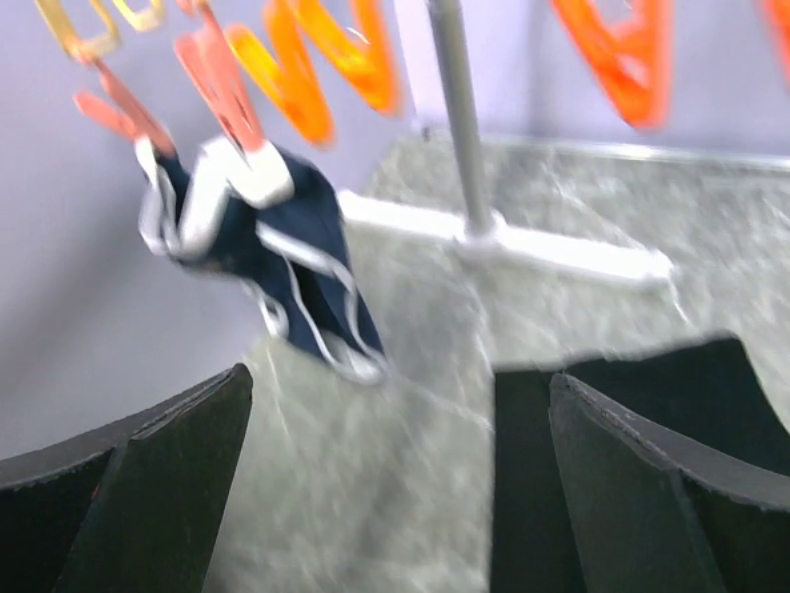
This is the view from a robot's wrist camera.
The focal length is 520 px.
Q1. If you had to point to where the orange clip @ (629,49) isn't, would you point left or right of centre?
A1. left

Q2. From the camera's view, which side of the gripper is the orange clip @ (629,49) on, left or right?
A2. right

